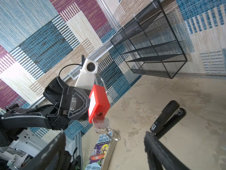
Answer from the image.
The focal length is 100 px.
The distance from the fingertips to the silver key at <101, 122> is 35 mm.
